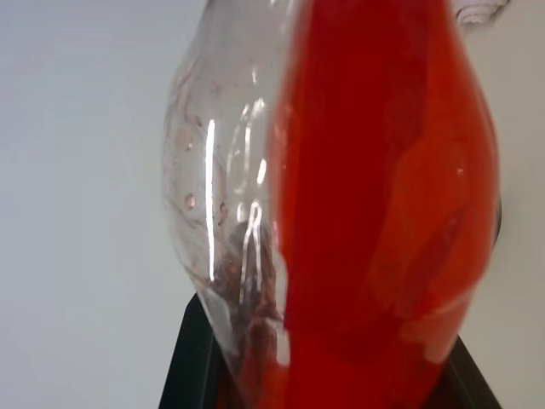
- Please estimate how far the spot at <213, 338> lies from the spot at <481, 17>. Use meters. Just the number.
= 0.516
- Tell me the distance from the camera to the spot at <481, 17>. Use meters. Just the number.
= 0.414
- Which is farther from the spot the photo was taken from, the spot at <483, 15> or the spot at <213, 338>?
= spot at <483, 15>
